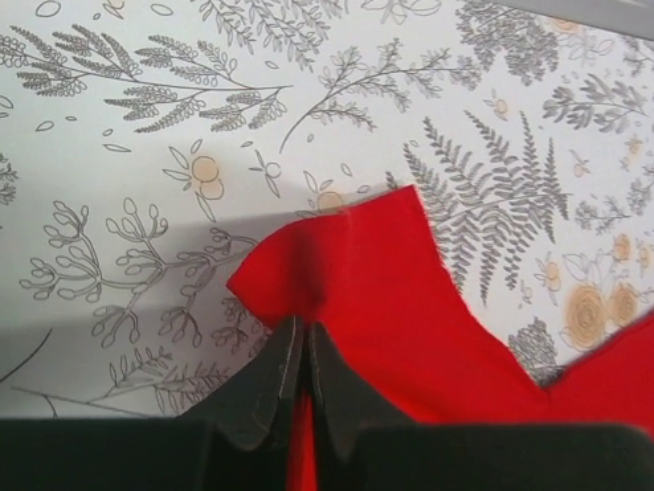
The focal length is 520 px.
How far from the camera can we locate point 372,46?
0.809 feet

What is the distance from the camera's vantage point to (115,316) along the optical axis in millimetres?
183

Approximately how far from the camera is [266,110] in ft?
0.714

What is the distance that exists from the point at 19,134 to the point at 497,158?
228 millimetres

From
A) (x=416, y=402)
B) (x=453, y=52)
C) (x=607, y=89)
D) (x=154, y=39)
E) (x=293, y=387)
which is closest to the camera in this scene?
(x=293, y=387)

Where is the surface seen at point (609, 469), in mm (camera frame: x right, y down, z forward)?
(17, 14, 32)

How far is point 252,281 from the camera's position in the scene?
0.168 metres

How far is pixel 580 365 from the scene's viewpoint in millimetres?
315

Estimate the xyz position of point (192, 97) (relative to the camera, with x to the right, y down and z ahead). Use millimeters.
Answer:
(-52, -57, 201)

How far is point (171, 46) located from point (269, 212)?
74mm

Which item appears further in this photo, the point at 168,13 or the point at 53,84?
the point at 168,13

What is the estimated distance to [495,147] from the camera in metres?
0.287

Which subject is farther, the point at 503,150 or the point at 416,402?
the point at 503,150

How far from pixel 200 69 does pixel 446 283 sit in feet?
0.489

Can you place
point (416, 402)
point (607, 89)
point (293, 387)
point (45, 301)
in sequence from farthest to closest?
point (607, 89) > point (416, 402) > point (45, 301) > point (293, 387)

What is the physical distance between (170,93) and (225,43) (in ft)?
0.106

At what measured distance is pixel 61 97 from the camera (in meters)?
0.177

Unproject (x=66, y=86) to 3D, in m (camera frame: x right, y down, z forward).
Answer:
(-0.091, -0.055, 0.178)

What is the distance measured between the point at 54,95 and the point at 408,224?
155mm

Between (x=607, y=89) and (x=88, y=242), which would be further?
(x=607, y=89)

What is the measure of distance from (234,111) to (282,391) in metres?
0.147

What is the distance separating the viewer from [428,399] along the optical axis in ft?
0.769

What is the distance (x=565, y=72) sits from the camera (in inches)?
12.61
